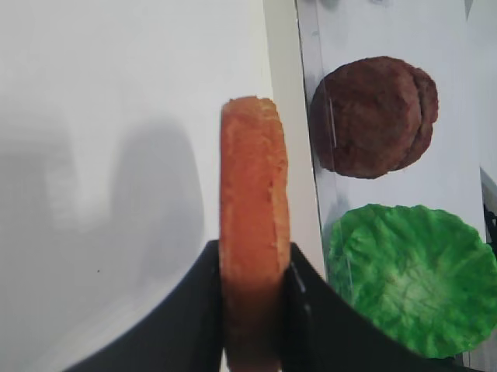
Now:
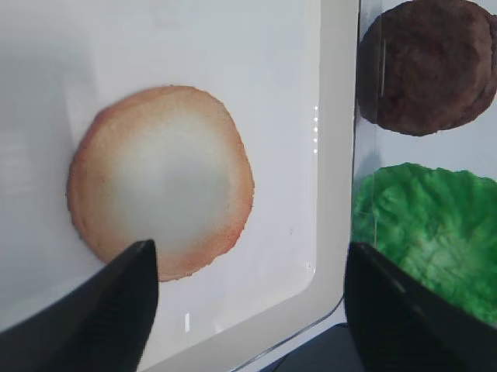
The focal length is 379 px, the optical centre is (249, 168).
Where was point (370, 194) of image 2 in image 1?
[340, 237]
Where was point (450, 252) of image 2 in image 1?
[422, 284]
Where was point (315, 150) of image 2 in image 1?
hidden
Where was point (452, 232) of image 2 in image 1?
[419, 265]
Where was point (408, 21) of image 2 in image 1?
[347, 81]
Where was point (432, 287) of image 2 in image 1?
[412, 322]
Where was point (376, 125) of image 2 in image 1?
[335, 173]
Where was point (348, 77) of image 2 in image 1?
[302, 133]
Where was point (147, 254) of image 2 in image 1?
on the gripper
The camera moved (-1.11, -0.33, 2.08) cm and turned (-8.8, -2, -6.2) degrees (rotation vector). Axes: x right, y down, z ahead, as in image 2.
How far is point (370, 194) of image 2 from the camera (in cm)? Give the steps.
Same point in image 1: (340, 237)
Lens distortion: small
Corrected for the turn = (340, 237) rotated by (8.8, 2, 6.2) degrees = (348, 188)
Disparity in x = 348 - 370 = -22 px
Pixels from centre = 348 - 249 = 99 px
Depth = (focal length × move right - pixels from centre × move ahead) / disparity = (379 × (-1.11) - 99 × 2.08) / (-22) = (-420.69 - 205.92) / (-22) = -626.61 / (-22) = 28.5 cm
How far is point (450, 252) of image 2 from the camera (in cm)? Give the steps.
Same point in image 1: (422, 284)
Lens distortion: small
Corrected for the turn = (422, 284) rotated by (8.8, 2, 6.2) degrees = (421, 242)
Disparity in x = 421 - 450 = -29 px
Pixels from centre = 421 - 249 = 172 px
Depth = (focal length × move right - pixels from centre × move ahead) / disparity = (379 × (-1.11) - 172 × 2.08) / (-29) = (-420.69 - 357.76) / (-29) = -778.45 / (-29) = 26.8 cm
